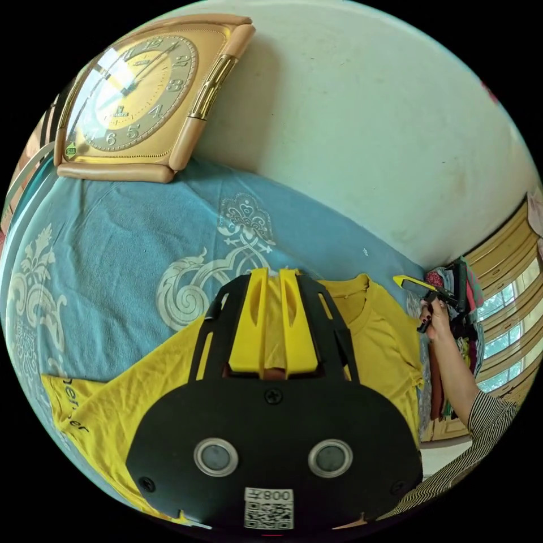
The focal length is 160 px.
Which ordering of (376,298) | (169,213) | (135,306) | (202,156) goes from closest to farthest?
(135,306) < (169,213) < (202,156) < (376,298)

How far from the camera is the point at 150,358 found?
0.168 metres

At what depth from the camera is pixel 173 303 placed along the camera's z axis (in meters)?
0.218

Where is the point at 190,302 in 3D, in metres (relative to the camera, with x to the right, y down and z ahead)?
(-0.131, 0.041, 0.233)

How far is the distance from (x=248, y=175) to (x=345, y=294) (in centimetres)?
45.1

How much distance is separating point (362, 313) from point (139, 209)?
59.0cm

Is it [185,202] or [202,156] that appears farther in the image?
[202,156]

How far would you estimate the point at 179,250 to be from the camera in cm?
25.4

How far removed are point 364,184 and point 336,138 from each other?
0.725 ft

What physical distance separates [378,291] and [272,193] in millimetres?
479

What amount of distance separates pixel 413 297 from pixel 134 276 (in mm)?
1174

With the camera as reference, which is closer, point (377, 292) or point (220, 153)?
point (220, 153)

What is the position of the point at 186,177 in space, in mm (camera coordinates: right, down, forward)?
(-215, -247, 320)

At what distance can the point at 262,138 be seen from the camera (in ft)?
1.182

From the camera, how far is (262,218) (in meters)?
0.382

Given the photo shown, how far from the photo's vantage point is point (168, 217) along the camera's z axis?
10.43 inches

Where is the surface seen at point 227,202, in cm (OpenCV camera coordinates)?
(-10.8, -17.6, 35.0)

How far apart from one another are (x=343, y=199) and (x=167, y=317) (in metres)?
0.687

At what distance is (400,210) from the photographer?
589 millimetres

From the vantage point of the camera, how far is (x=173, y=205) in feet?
0.914

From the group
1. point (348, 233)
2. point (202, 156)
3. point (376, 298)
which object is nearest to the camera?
point (202, 156)

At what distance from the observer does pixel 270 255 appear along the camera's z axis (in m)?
0.345

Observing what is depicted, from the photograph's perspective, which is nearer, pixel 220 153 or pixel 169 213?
pixel 169 213
